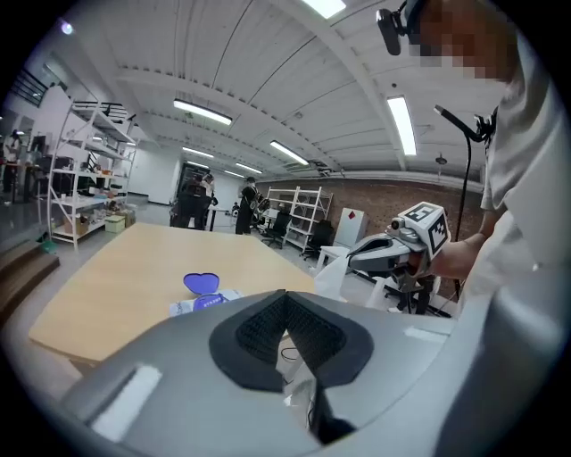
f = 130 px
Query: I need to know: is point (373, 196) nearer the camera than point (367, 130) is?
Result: No
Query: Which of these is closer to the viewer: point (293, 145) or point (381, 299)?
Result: Point (381, 299) is closer to the camera.
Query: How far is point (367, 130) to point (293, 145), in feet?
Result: Approximately 6.4 ft.
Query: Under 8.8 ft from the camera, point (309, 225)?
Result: No
